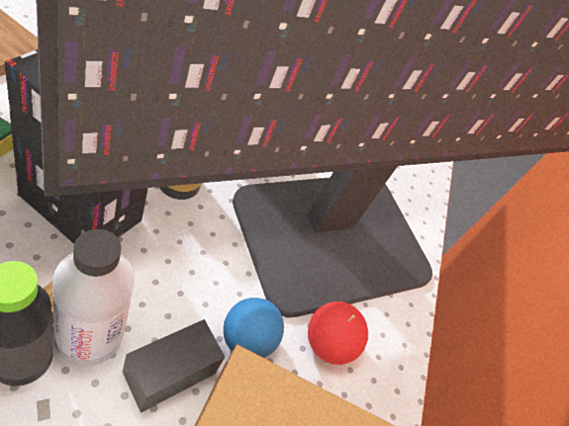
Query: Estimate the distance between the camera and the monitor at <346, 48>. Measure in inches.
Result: Approximately 14.0 inches.
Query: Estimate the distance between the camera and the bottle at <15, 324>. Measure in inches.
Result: Approximately 14.1 inches.
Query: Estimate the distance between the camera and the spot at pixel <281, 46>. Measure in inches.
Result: Approximately 13.2 inches.
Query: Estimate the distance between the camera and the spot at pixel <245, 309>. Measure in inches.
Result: Approximately 18.7 inches.
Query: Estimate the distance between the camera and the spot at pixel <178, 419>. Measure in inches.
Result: Approximately 17.9 inches.
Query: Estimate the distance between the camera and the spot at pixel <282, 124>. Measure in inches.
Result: Approximately 15.8 inches.
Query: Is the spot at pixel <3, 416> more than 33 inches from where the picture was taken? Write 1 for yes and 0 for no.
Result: 0
